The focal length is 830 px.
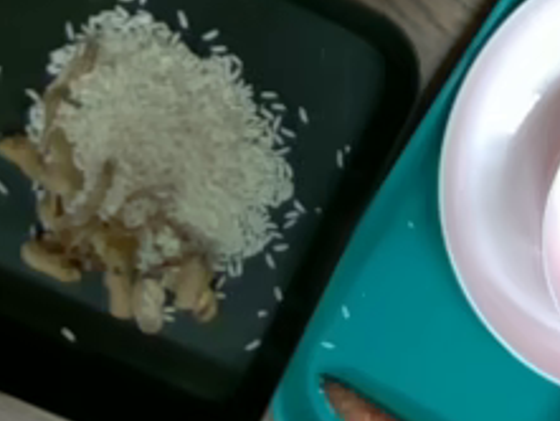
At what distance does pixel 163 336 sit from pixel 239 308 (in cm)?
3.4

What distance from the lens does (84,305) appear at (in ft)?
1.17

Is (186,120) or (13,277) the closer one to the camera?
(186,120)

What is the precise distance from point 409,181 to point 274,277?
0.07m

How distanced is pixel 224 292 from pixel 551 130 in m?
0.15

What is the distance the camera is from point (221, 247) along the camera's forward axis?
1.127 feet

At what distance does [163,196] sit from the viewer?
32.9 centimetres

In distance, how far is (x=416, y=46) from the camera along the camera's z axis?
12.85 inches

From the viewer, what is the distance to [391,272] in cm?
34.6

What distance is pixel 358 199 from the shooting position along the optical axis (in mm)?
330

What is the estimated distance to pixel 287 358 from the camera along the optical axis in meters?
0.32

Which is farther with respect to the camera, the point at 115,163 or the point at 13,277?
the point at 13,277

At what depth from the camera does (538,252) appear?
0.33 meters

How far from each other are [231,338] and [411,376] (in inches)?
3.09

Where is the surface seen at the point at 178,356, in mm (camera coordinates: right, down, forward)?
(-41, 61, 360)

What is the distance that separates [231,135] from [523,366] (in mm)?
159

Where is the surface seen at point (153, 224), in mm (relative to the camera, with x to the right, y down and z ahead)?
(-48, 5, 331)

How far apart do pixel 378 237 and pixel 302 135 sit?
0.05 metres

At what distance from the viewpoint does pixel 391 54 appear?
322 millimetres

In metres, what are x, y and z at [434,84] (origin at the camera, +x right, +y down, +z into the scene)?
(0.063, -0.051, 0.329)
